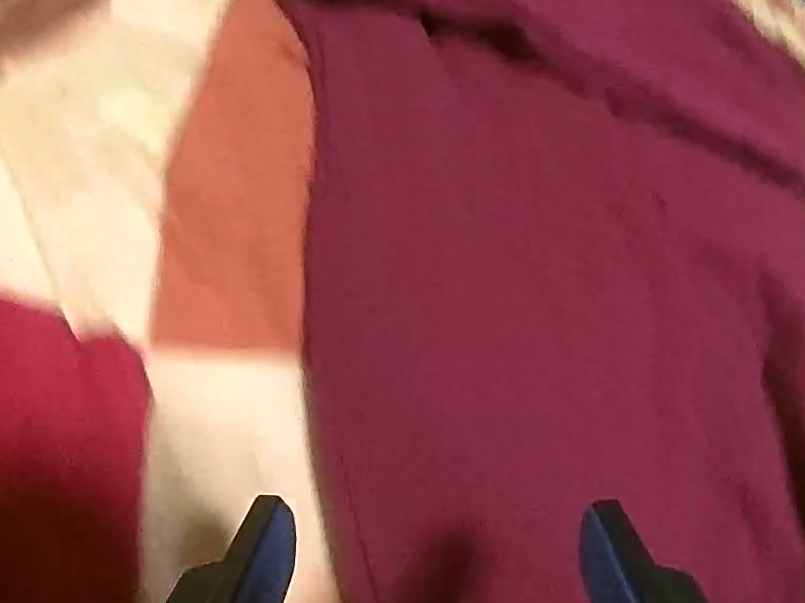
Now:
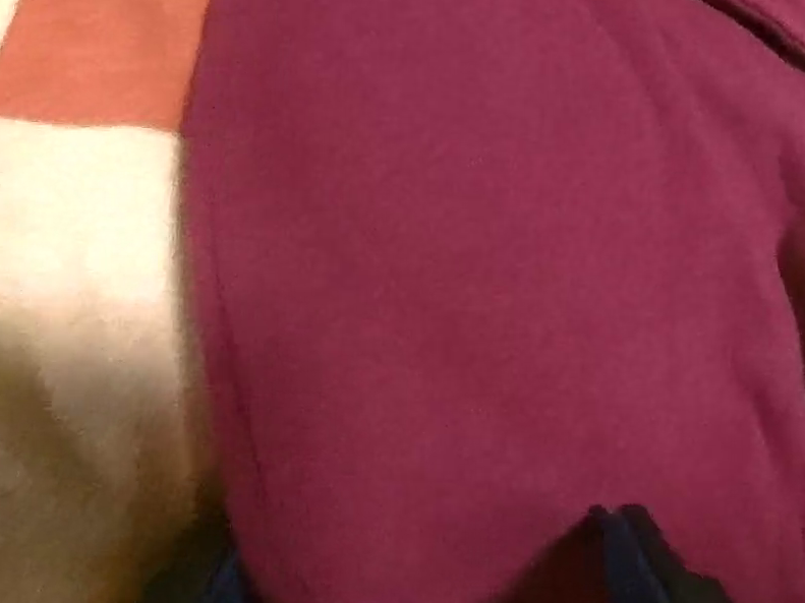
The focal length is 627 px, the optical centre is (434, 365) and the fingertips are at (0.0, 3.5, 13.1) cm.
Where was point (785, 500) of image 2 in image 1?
[767, 578]
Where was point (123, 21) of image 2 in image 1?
[243, 258]
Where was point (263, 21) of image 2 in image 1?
[346, 245]
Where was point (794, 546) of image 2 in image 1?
out of view
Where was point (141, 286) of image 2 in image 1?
[294, 474]
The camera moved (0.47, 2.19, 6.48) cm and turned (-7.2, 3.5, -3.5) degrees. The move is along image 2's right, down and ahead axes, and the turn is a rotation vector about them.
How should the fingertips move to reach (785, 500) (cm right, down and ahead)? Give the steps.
In image 1: (767, 578)
Lens distortion: too large to triangulate
Estimated depth ≈ 18.3 cm
Right of the camera ≈ 11.7 cm
Down from the camera ≈ 4.5 cm
Offset = (right, down, depth) - fingertips = (11.7, 4.5, 18.3) - (0.0, 3.5, 13.1) = (11.7, 1.0, 5.2) cm
Between the fingers? no
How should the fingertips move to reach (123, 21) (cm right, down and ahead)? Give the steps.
In image 1: (243, 258)
Lens distortion: too large to triangulate
Estimated depth ≈ 12.2 cm
Right of the camera ≈ -7.6 cm
Down from the camera ≈ -8.3 cm
Offset = (right, down, depth) - fingertips = (-7.6, -8.3, 12.2) - (0.0, 3.5, 13.1) = (-7.6, -11.8, -0.9) cm
Between the fingers? no
